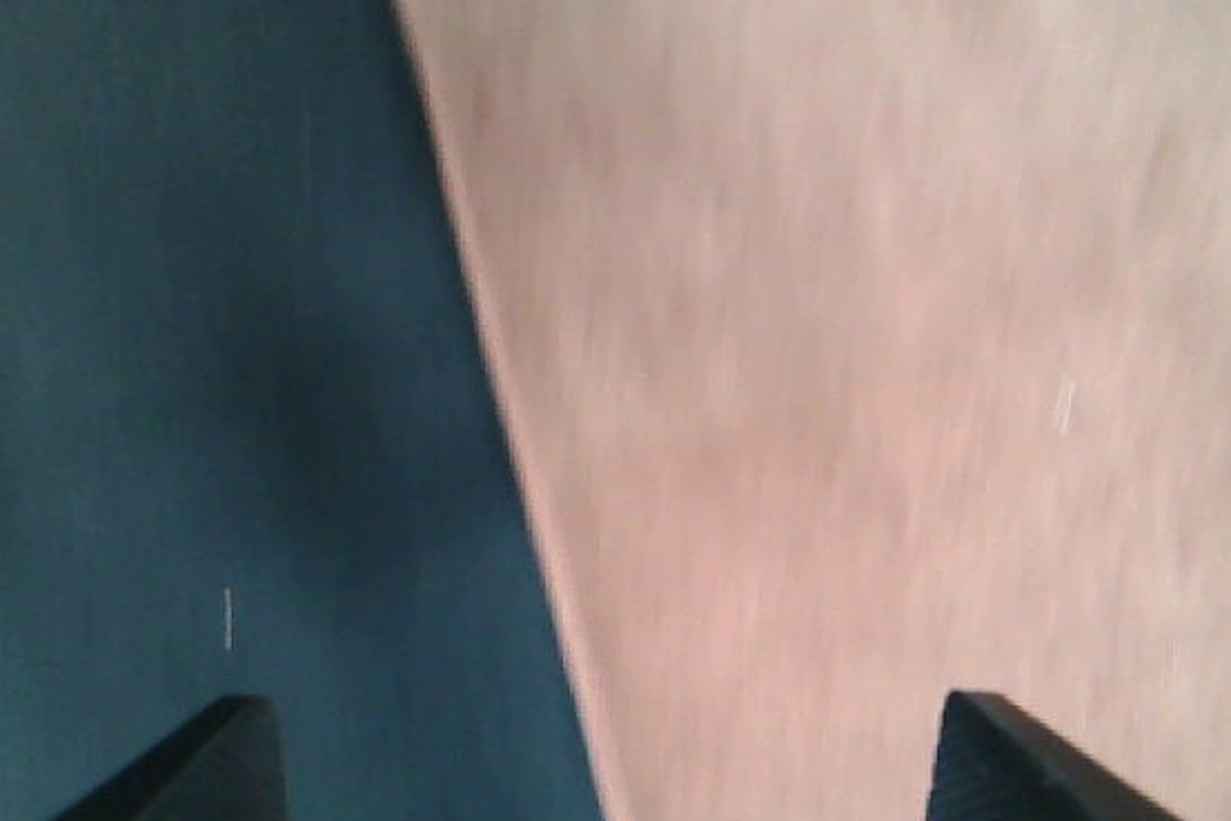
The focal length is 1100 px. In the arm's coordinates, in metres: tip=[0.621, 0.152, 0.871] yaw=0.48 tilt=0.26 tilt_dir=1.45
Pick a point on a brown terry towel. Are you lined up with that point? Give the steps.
Brown terry towel: at (902, 317)
Where the gripper would land: (506, 529)
Offset right in the picture ≈ 0.096 m
Offset up in the picture ≈ 0.052 m
Picture right, in the arm's axes = (cos(yaw), sin(yaw)) = (cos(0.48), sin(0.48)) = (0.887, 0.462)
Picture up, in the arm's axes = (-sin(yaw), cos(yaw)) = (-0.462, 0.887)
Move = offset right * picture right + offset up * picture up = 0.096 * (0.887, 0.462) + 0.052 * (-0.462, 0.887) = (0.061, 0.090) m
Goal = tip + move = (0.621, 0.152) + (0.061, 0.090) = (0.682, 0.242) m
Length of the move = sqrt(0.061^2 + 0.090^2) = 0.109 m
Lined up (within 0.02 m)? 0.109 >= 0.02, so no
